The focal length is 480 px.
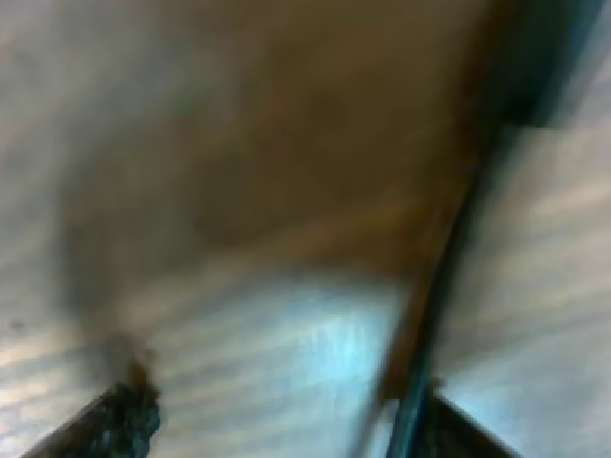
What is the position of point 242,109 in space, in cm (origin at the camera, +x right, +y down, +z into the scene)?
(-1.0, -1.8, 7.2)

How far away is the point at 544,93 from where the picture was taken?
70 millimetres

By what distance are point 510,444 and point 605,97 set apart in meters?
0.073

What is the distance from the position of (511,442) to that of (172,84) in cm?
9.8

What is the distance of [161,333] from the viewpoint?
3.58 inches

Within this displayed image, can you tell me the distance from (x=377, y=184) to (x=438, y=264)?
0.019 m

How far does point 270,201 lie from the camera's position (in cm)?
7.8

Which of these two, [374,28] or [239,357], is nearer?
[374,28]

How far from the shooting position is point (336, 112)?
72mm

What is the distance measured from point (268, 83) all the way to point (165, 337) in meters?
0.052

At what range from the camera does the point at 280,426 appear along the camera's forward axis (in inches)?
4.01

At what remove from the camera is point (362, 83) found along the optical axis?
7.0cm

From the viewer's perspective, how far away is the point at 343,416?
100 mm

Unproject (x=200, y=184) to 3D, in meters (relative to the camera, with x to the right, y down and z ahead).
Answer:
(-0.017, -0.007, 0.077)

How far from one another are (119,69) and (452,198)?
55 mm

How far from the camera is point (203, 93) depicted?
2.78 inches

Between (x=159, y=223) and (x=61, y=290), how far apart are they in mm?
25

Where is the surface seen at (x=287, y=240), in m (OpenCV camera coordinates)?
(-0.003, 0.002, 0.082)

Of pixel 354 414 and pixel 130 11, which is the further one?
pixel 354 414

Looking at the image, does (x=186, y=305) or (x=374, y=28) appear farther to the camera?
(x=186, y=305)

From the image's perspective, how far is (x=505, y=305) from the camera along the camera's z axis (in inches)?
3.44
